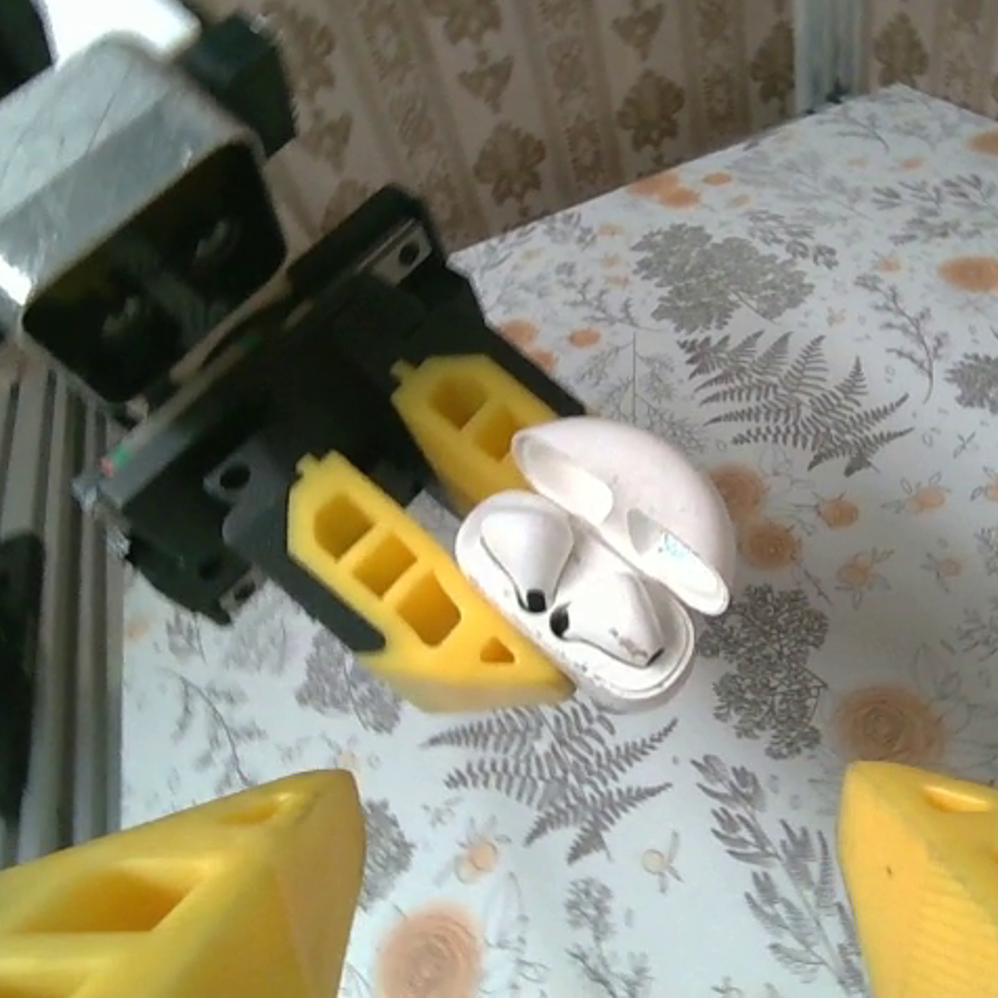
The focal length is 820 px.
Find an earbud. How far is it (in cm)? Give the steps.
Location: (615, 619)
Opposite edges: (575, 599), (661, 632)
Size in pixels = √((661 − 575)² + (632 − 599)²) = 92 px
Physical size ≈ 1.6 cm
Distance = focal length × physical size / size in pixels = 820 × 1.6 / 92 = 14.3 cm
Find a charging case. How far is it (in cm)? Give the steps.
Location: (648, 516)
Opposite edges: (543, 651), (668, 446)
Size in pixels = √((668 − 543)² + (651 − 446)²) = 240 px
Physical size ≈ 4.1 cm
Distance = focal length × physical size / size in pixels = 820 × 4.1 / 240 = 14.0 cm
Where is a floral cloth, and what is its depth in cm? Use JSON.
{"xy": [950, 353], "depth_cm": 46.7}
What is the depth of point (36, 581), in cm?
48.0
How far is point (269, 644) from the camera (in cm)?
41.6
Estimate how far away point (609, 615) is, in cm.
13.6
